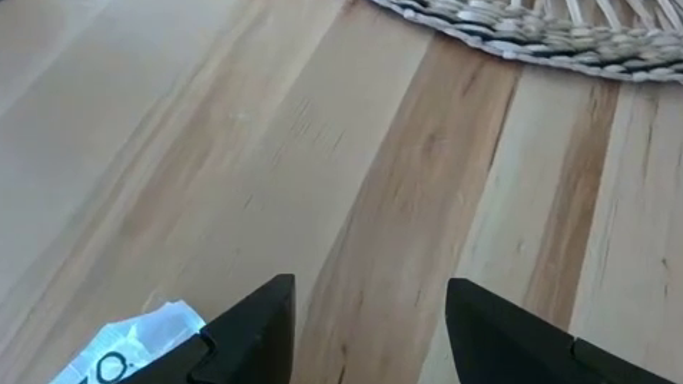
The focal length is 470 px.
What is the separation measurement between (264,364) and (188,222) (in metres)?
0.100

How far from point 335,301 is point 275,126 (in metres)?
0.073

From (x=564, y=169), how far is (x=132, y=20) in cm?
19.2

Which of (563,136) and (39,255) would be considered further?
(563,136)

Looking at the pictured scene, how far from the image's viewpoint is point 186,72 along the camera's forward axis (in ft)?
0.629

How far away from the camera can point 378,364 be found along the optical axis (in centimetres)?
14.7

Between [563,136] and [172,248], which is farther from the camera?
[563,136]

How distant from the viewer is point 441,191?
179 mm

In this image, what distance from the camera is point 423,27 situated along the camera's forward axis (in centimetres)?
21.7

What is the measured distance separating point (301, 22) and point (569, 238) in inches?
5.69

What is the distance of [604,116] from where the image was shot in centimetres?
20.6

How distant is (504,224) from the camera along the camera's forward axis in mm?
176

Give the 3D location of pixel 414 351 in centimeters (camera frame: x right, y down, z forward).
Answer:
(2.4, 5.3, 15.0)

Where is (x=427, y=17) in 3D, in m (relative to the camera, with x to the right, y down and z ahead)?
(0.039, -0.078, 0.213)

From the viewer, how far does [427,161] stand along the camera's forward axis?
0.606 ft

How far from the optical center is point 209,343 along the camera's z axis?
7.0cm
